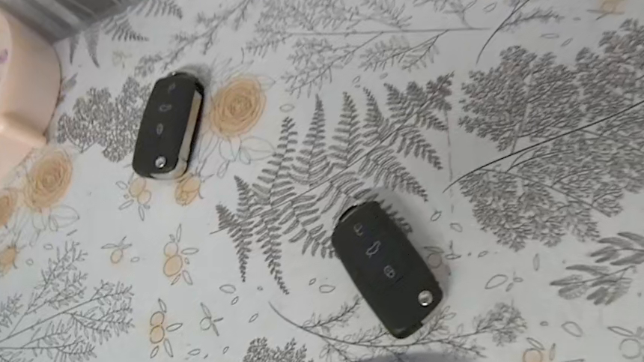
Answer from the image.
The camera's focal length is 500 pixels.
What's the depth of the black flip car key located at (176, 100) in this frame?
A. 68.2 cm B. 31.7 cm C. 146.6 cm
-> B
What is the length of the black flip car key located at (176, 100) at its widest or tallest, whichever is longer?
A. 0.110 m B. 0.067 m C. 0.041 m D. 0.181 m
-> B
